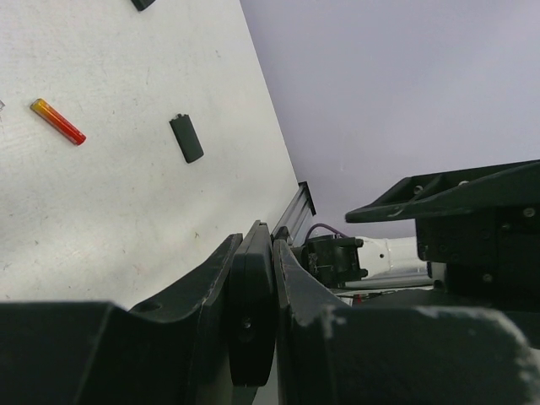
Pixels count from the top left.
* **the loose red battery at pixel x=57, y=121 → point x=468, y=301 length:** 0.312 metres
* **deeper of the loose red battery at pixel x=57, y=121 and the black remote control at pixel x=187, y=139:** the black remote control
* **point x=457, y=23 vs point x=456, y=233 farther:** point x=457, y=23
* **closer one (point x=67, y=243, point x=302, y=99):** point x=67, y=243
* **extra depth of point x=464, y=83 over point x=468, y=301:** 0.447 metres
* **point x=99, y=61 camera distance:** 0.317 metres
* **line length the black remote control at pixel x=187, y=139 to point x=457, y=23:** 0.542 metres
